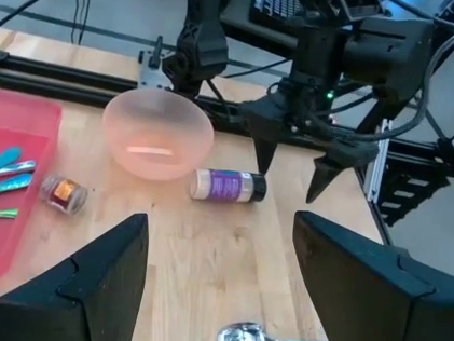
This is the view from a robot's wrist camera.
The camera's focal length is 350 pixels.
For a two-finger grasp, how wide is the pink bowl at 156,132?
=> 17.2 cm.
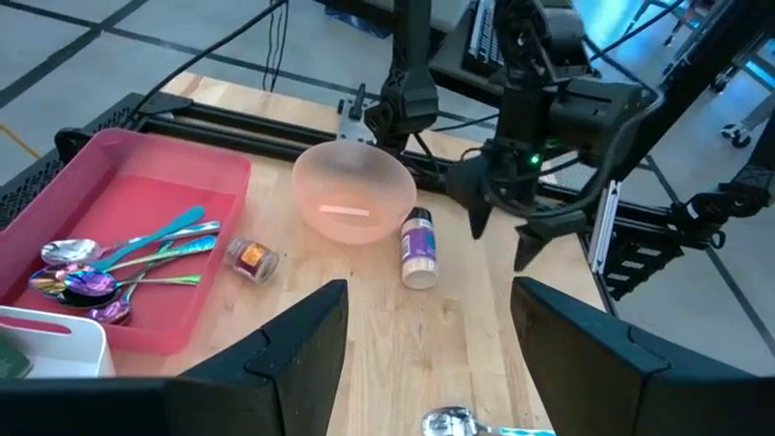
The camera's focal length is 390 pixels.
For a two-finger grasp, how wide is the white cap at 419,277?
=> 4.6 cm.
